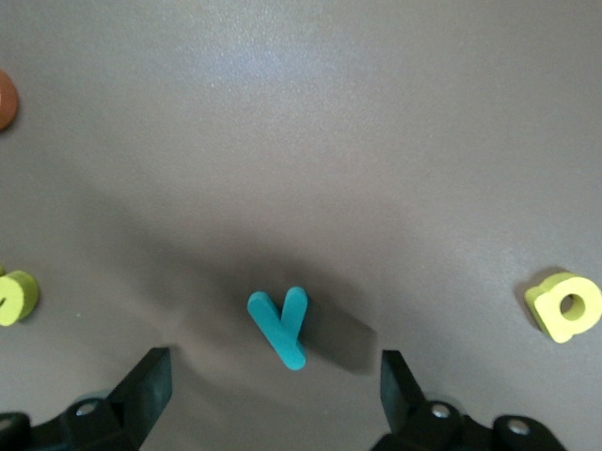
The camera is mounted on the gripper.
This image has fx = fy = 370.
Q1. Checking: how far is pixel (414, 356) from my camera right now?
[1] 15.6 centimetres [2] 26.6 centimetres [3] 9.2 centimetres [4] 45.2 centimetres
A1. 1

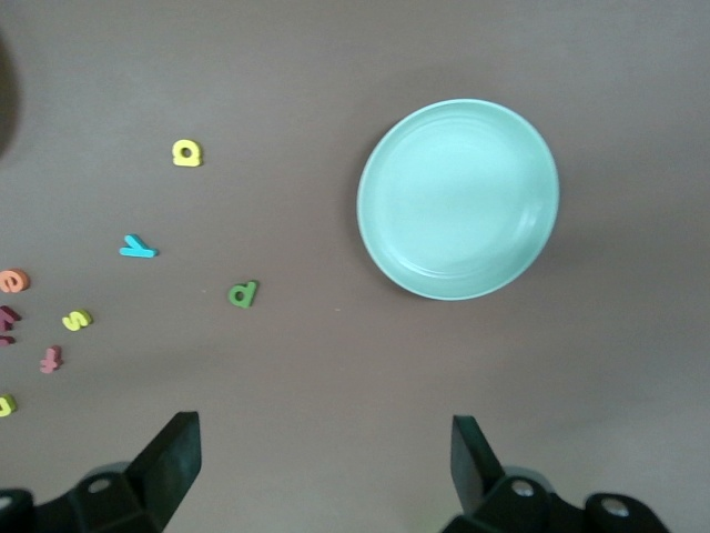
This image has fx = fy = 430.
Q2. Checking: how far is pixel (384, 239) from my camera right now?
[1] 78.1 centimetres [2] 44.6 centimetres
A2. 2

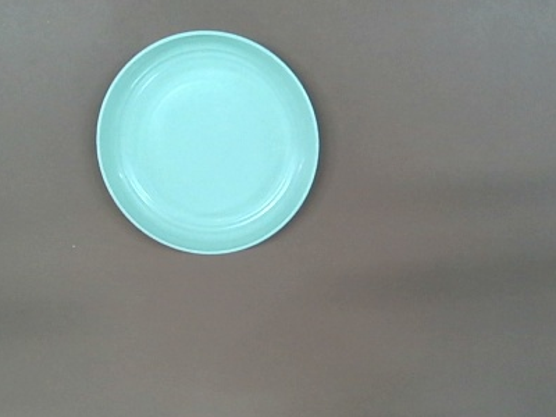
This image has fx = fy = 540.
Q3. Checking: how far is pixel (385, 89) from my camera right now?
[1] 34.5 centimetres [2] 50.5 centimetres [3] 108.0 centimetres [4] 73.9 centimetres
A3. 2

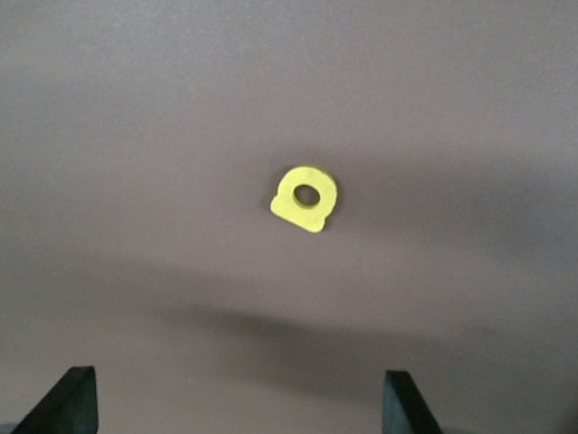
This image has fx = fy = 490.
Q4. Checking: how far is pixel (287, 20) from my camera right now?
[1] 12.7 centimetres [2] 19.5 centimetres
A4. 2

